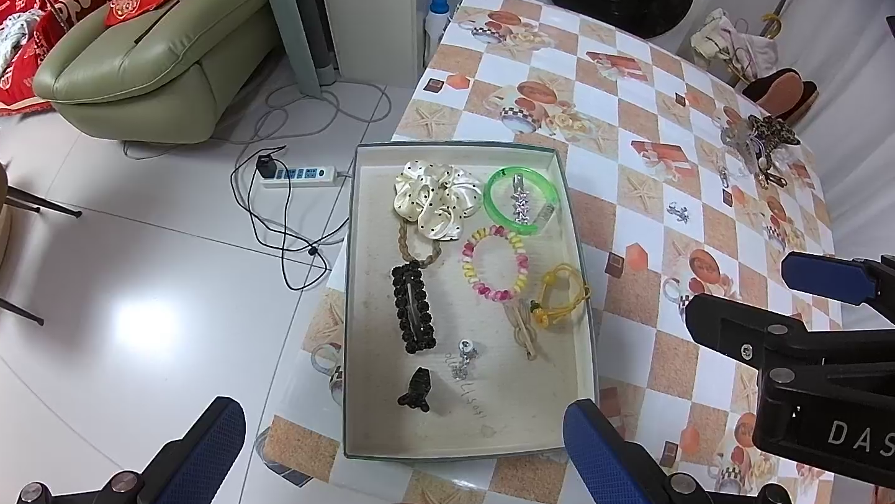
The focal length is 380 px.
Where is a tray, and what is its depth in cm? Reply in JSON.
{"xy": [507, 408], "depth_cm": 31.4}
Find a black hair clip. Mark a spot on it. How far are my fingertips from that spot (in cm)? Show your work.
Where the fingertips would meet: pixel (402, 390), depth ~ 13.1 cm
Black hair clip: pixel (406, 276), depth ~ 34.6 cm
Forward = object depth - fingertip depth = 34.6 - 13.1 = 21.5 cm
Right of the fingertips ~ 0.4 cm
Down from the fingertips ~ -4.7 cm
Straight-line distance = sqrt(forward**2 + right**2 + down**2) = sqrt(21.5**2 + 0.4**2 + (-4.7)**2) = 22.0 cm
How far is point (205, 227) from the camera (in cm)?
102.8
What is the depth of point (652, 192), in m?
0.381
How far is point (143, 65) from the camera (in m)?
0.647
